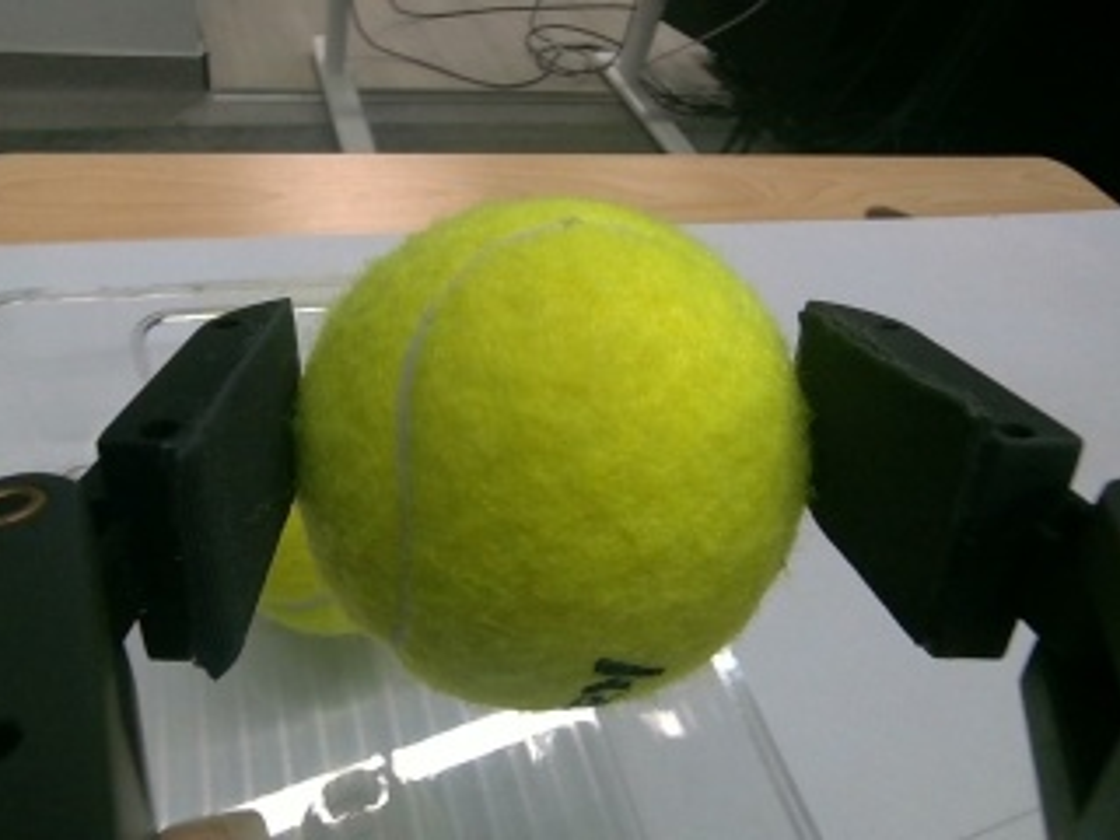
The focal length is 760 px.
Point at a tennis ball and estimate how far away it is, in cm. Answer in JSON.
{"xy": [551, 414], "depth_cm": 8.0}
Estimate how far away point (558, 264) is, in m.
0.086
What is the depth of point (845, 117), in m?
1.699
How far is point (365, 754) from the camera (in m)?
0.206
